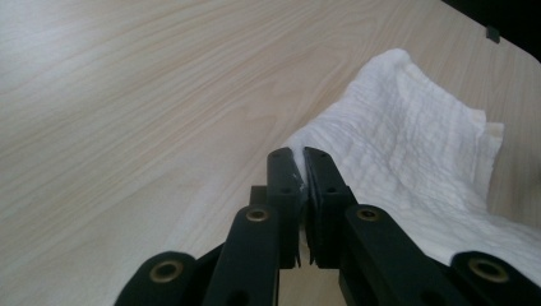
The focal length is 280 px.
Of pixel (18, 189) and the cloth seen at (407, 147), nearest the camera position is pixel (18, 189).
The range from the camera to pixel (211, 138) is 18.7 centimetres.
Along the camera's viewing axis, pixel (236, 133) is 19.5 centimetres out.
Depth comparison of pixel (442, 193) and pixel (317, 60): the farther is pixel (317, 60).
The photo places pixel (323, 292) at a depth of 15.4 centimetres.
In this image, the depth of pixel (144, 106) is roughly 18.6 centimetres.
